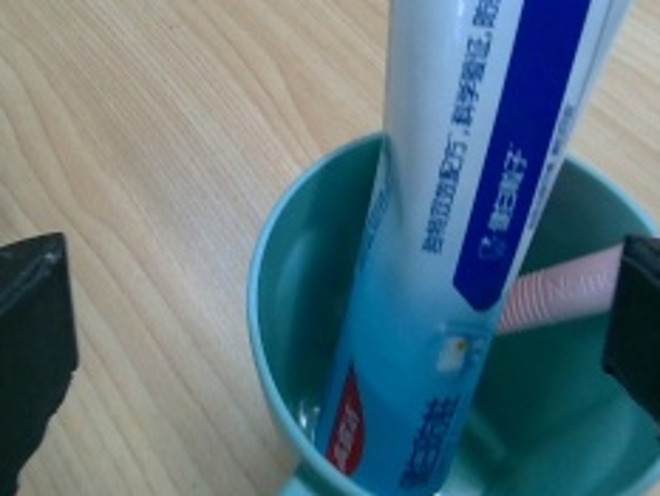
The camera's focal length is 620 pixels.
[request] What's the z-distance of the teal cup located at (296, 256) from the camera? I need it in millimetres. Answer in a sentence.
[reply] From the viewpoint of this photo, the teal cup located at (296, 256) is 150mm away.
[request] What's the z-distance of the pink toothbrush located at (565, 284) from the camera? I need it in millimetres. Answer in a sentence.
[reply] From the viewpoint of this photo, the pink toothbrush located at (565, 284) is 136mm away.
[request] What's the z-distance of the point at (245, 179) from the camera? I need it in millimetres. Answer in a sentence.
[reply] From the viewpoint of this photo, the point at (245, 179) is 259mm away.
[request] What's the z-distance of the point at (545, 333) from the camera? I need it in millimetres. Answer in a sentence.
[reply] From the viewpoint of this photo, the point at (545, 333) is 167mm away.
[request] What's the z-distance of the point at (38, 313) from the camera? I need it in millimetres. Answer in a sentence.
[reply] From the viewpoint of this photo, the point at (38, 313) is 77mm away.
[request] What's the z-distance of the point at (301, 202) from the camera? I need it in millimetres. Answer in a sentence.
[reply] From the viewpoint of this photo, the point at (301, 202) is 138mm away.
